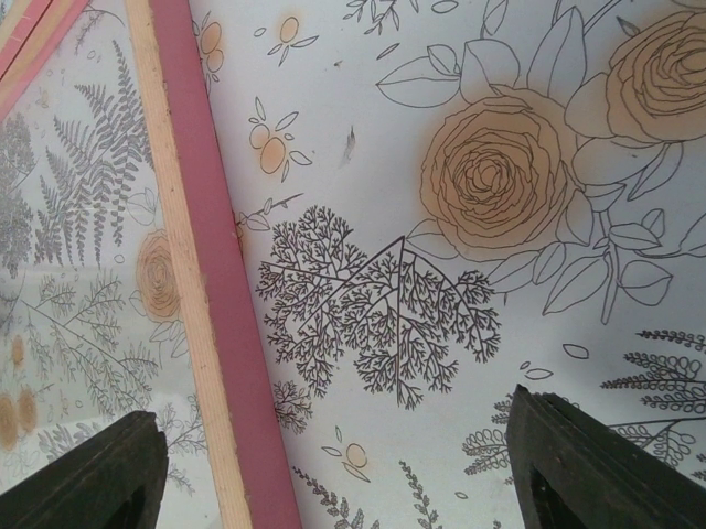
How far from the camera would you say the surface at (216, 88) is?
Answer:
about 18.1cm
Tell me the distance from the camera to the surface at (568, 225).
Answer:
about 11.1cm
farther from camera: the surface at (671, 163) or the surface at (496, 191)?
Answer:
the surface at (496, 191)
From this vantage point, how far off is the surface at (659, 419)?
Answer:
about 10.1cm
